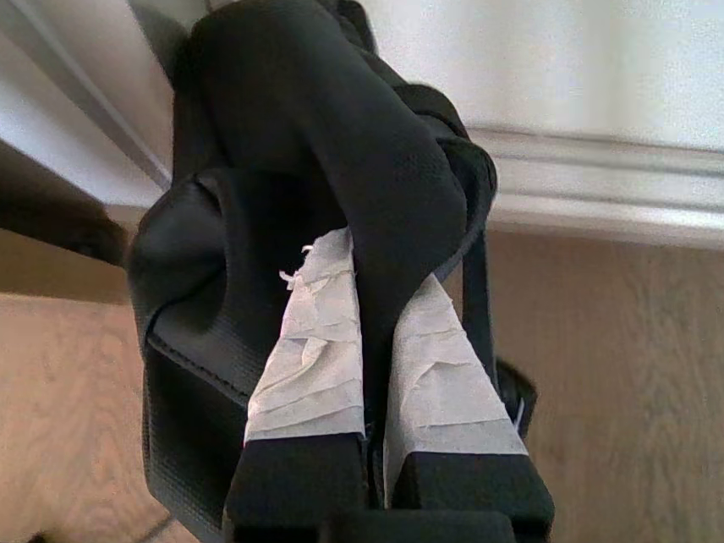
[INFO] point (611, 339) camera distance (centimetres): 71.7
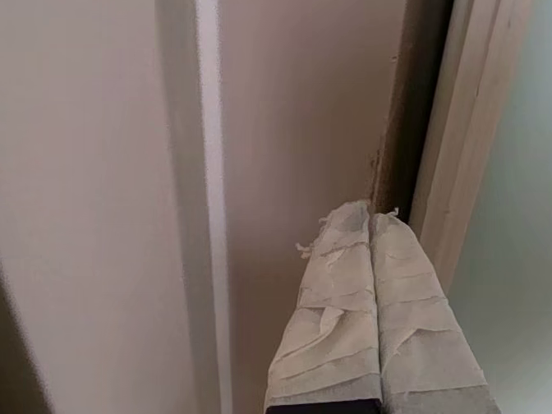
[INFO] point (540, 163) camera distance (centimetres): 16.0
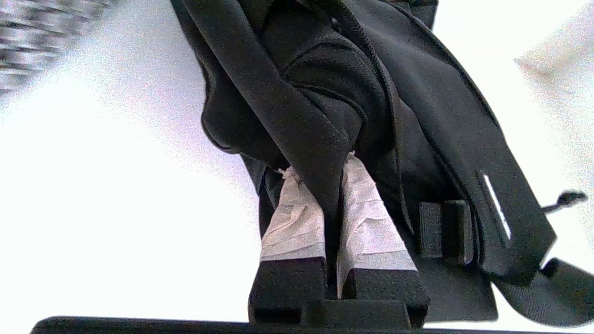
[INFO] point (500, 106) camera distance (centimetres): 50.5
